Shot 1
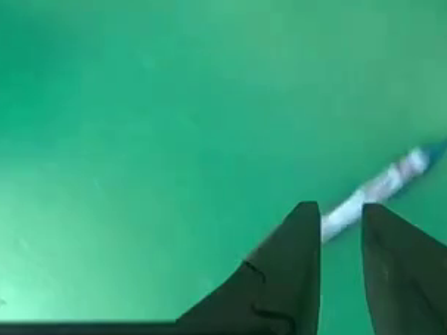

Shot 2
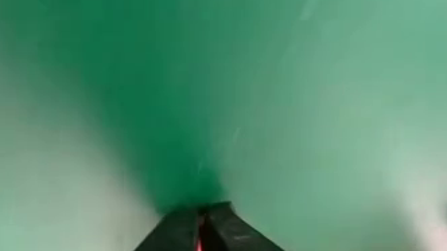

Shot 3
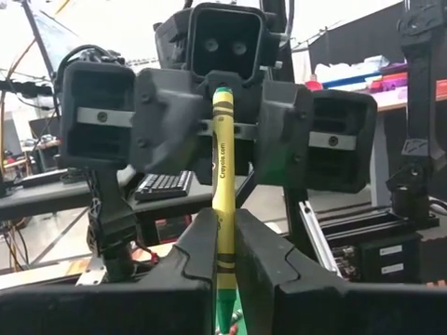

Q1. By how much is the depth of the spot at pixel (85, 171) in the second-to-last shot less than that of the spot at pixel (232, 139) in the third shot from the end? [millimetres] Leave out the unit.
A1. 125

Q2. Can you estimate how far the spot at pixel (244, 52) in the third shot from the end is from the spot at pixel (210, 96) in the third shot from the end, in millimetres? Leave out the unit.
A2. 26

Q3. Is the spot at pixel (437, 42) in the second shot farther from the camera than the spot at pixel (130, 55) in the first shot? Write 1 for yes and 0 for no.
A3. 0

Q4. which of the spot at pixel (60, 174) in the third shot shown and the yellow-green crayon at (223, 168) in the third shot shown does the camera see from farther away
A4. spot at pixel (60, 174) in the third shot shown

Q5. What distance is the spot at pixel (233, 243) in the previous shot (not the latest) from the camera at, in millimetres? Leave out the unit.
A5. 81

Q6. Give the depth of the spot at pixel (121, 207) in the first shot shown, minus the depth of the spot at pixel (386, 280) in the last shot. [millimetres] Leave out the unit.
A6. -369

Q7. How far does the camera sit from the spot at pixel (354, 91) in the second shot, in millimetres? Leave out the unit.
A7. 105

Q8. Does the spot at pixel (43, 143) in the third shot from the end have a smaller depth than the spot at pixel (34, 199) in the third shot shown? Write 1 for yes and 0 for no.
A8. 1

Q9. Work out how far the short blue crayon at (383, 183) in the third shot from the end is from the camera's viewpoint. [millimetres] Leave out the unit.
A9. 188

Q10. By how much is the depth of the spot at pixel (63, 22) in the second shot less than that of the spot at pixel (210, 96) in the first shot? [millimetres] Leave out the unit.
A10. 149

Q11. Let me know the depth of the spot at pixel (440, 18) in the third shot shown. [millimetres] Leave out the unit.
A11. 540

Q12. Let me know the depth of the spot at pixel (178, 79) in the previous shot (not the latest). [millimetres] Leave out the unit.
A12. 88

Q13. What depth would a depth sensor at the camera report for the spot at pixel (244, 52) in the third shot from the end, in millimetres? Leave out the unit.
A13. 216

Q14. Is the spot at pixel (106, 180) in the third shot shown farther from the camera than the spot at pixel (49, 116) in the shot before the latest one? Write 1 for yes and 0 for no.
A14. 1

